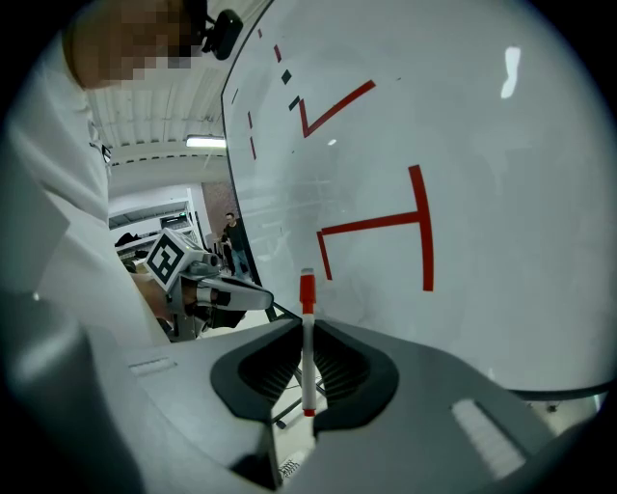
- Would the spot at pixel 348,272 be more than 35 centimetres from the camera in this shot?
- No
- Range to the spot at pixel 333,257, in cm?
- 21.3 centimetres
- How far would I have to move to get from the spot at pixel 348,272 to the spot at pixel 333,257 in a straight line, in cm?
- 3.2 centimetres
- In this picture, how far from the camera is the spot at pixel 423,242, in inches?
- 4.6 inches
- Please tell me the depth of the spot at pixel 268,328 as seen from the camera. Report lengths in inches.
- 3.6 inches
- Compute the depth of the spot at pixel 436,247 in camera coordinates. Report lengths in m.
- 0.110 metres
